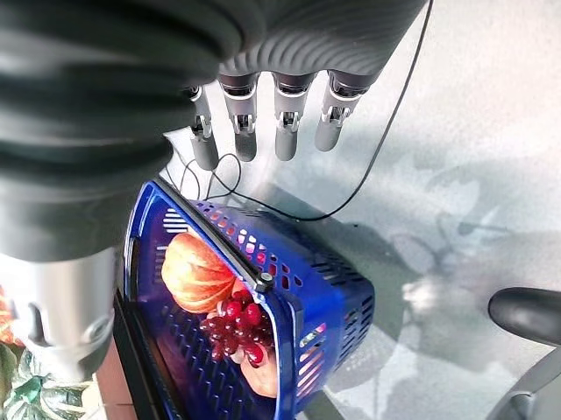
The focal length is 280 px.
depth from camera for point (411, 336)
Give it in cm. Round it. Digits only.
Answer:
53
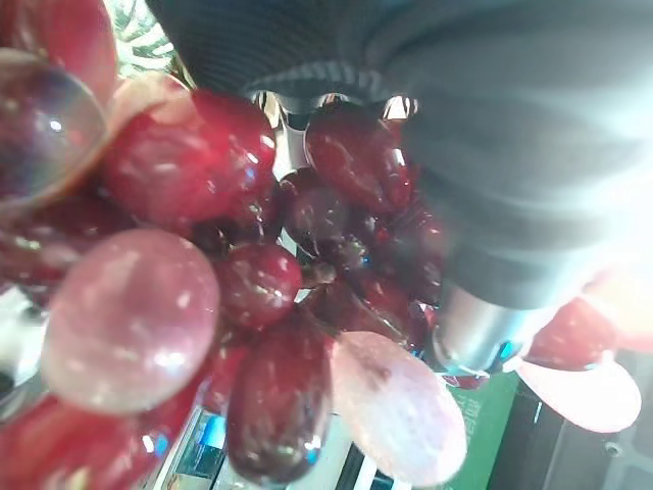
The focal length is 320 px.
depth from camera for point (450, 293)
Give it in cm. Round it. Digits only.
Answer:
7
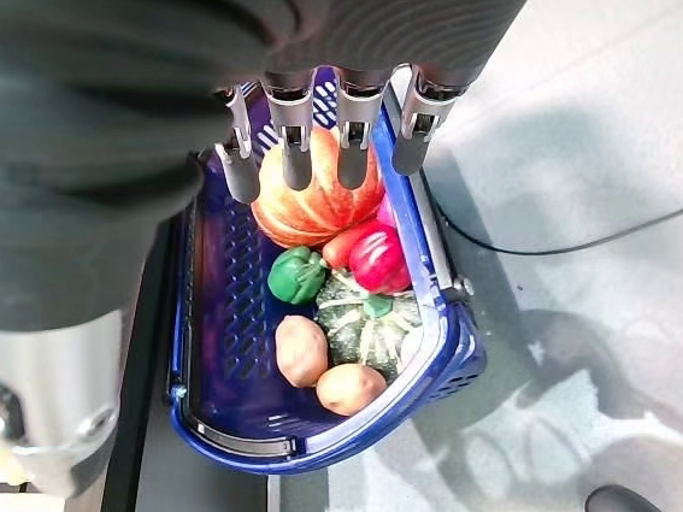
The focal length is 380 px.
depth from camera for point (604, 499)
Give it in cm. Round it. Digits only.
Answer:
44
